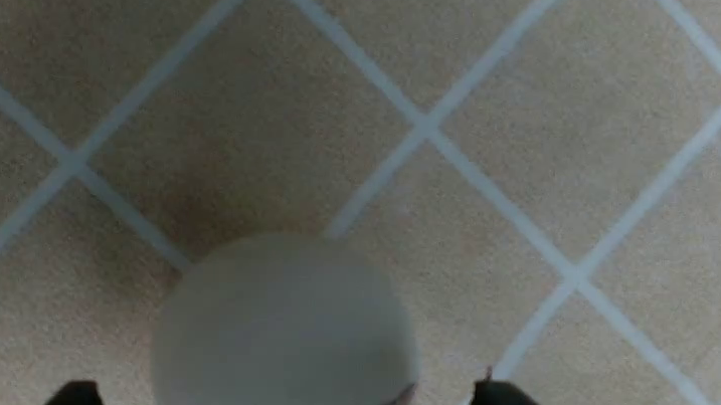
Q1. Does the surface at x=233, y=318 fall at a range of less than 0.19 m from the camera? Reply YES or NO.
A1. YES

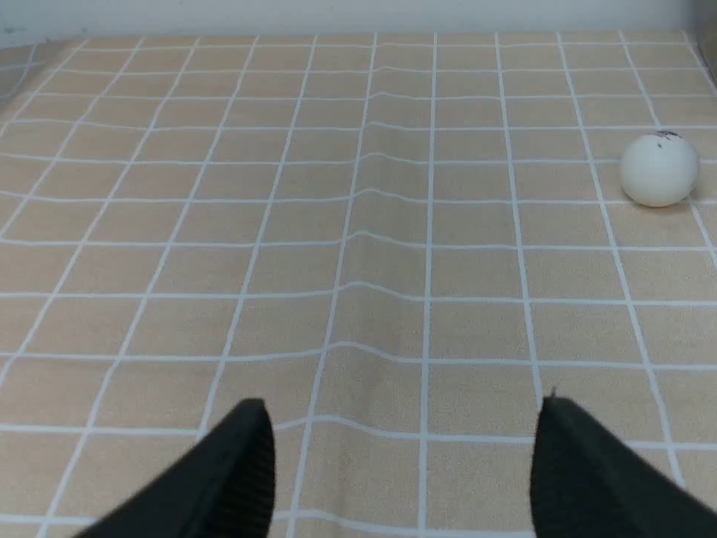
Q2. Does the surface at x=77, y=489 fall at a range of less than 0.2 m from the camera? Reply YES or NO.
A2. NO

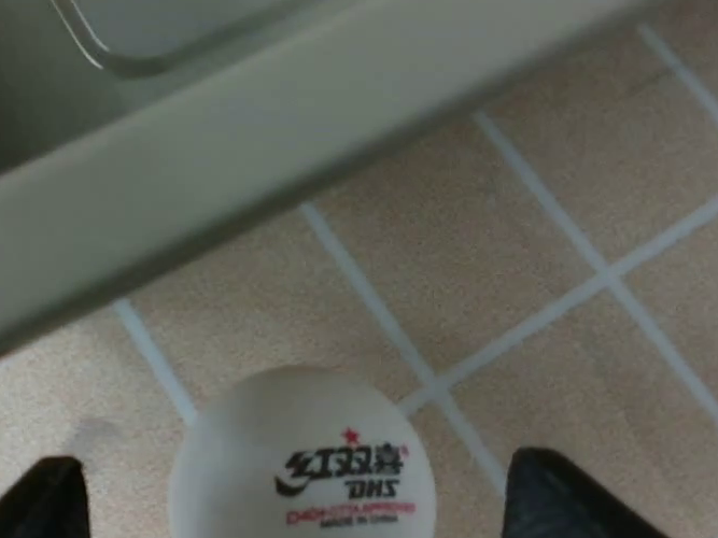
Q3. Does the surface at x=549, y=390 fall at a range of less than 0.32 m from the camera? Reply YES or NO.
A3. YES

